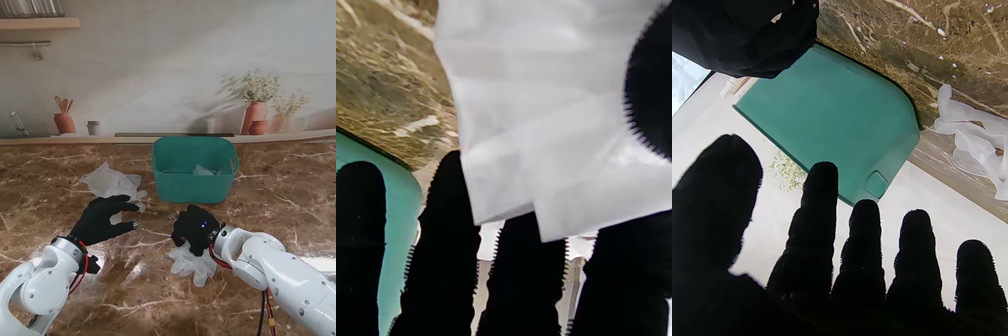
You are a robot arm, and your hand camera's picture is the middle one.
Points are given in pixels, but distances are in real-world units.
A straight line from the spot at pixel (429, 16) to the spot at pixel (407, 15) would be 6 millimetres long.
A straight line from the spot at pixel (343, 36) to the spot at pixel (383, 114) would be 57 millimetres long.
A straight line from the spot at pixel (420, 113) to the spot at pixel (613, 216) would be 101 millimetres long.
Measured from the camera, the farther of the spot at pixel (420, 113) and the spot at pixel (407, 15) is the spot at pixel (420, 113).
